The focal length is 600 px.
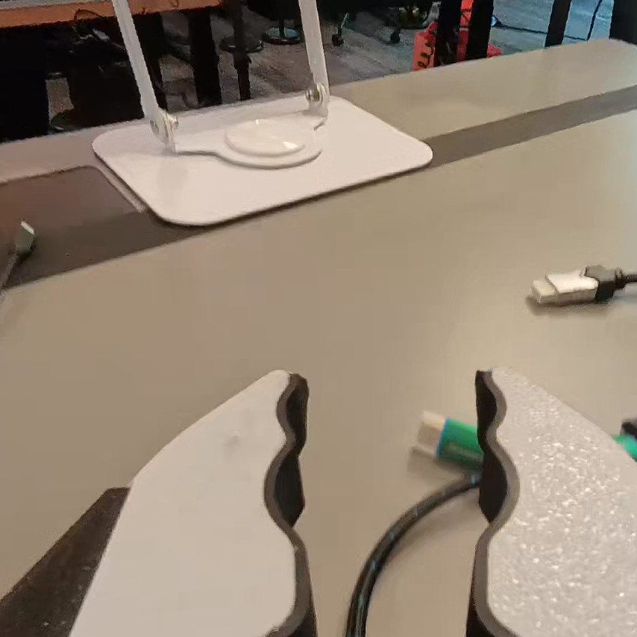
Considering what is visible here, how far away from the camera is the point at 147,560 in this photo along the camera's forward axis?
79mm

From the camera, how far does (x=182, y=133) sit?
0.523 metres

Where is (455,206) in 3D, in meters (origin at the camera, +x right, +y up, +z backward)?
(0.103, 0.075, -0.442)

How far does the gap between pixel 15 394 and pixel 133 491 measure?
8.93 inches

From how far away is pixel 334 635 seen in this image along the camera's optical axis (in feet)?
0.629

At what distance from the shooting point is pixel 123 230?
0.412 metres

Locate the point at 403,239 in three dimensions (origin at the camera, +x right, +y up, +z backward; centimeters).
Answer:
(6.0, 4.7, -40.4)

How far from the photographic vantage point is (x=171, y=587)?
0.243 ft

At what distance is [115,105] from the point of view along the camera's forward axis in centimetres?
201.6

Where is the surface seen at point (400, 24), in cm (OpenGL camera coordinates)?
(59.3, 182.6, -422.9)

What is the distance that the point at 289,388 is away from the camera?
0.118 m

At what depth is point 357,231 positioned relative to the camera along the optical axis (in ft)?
1.352

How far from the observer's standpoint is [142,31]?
5.328 feet
